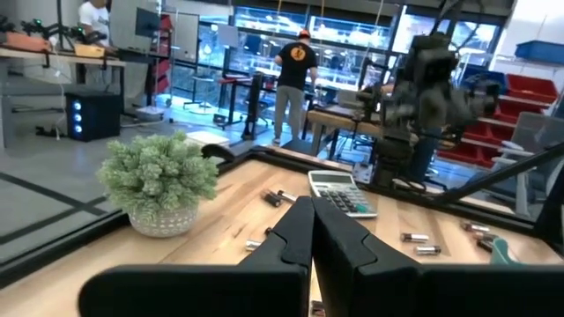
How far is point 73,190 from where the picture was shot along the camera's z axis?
7.312 feet

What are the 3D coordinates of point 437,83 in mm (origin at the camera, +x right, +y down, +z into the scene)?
(249, -128, 463)

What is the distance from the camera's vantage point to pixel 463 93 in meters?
0.45

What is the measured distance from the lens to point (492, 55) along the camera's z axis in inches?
150.47

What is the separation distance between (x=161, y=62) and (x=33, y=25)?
1899 millimetres

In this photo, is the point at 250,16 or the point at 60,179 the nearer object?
the point at 60,179

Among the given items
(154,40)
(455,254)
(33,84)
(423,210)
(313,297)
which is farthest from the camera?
(154,40)

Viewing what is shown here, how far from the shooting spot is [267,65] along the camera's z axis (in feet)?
15.43

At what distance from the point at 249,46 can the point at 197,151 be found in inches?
185.68

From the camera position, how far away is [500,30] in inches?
150.24

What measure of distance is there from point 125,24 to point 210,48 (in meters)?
1.42

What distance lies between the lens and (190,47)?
4.95m

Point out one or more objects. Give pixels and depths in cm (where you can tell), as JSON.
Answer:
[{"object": "grey calculator", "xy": [339, 188], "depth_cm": 65.7}, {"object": "person", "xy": [297, 74]}]

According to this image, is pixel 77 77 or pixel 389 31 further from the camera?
pixel 389 31

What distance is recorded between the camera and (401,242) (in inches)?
20.58

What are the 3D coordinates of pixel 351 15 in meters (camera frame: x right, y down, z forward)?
(1.006, -2.218, 4.304)

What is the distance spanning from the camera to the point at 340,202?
611 millimetres

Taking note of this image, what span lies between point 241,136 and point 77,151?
2.10m
